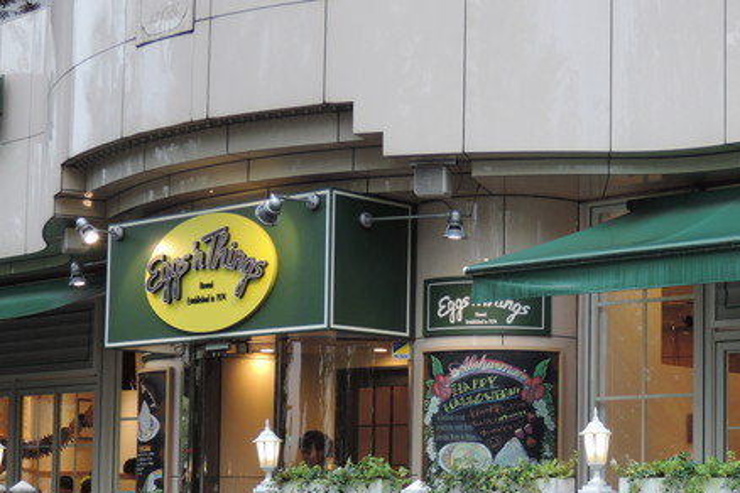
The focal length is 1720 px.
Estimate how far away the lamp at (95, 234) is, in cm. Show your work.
Edge pixels: (74, 227), (124, 237)
Actual size ≈ 40.2 cm
Size in the image = √((124 − 74)² + (237 − 227)²) = 51 px
Distance from the camera = focal length × actual size / size in the image = 1720 × 40.2 / 51 = 1355.8 cm
